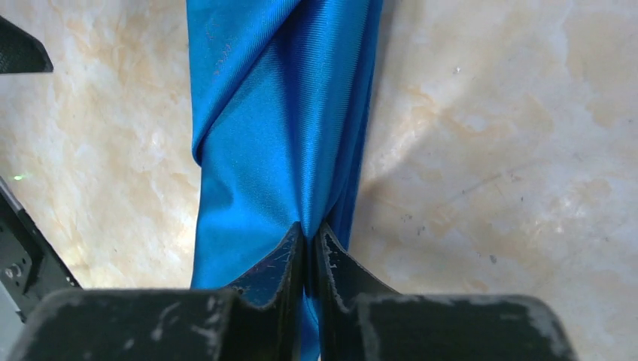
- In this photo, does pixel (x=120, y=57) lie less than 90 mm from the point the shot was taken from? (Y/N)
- N.
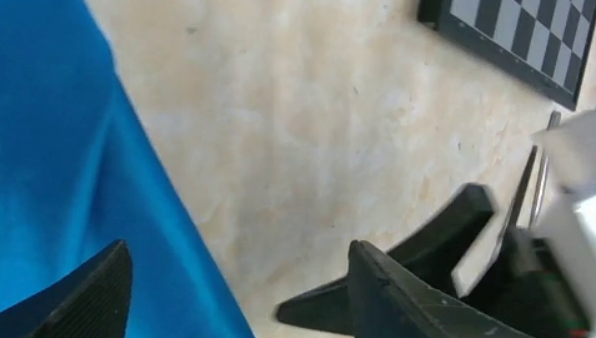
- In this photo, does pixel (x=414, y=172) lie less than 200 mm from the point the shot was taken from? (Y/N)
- N.
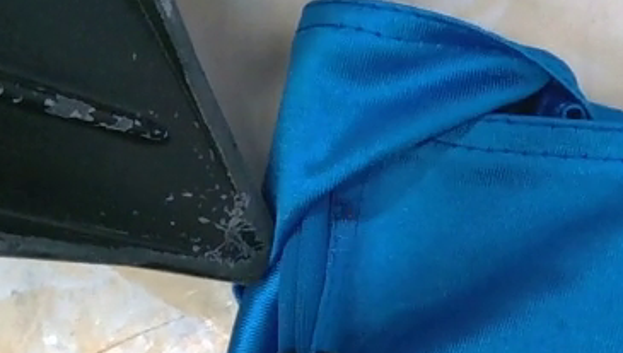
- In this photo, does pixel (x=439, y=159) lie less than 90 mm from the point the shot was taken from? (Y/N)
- N.
